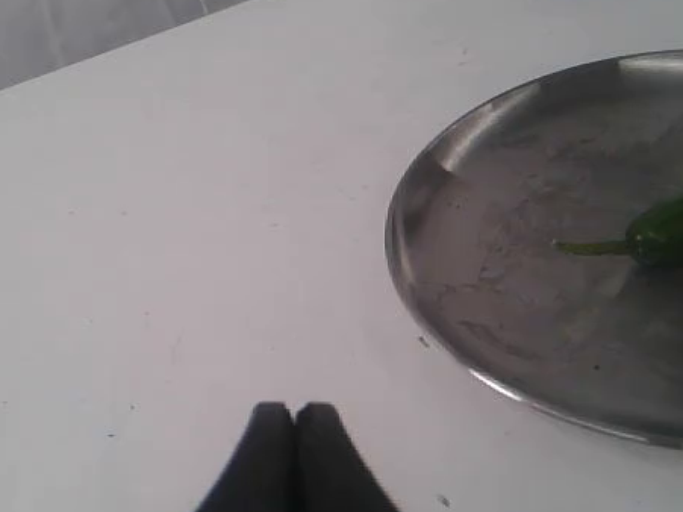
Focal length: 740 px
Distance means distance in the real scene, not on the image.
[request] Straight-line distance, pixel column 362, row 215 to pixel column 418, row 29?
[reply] 231 millimetres
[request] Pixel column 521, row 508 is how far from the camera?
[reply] 235 millimetres
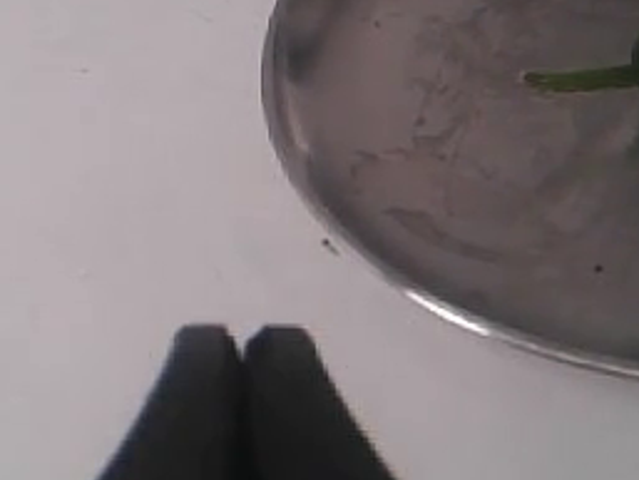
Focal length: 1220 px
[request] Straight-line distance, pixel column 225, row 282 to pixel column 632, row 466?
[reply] 104 millimetres
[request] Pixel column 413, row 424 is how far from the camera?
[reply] 262 millimetres
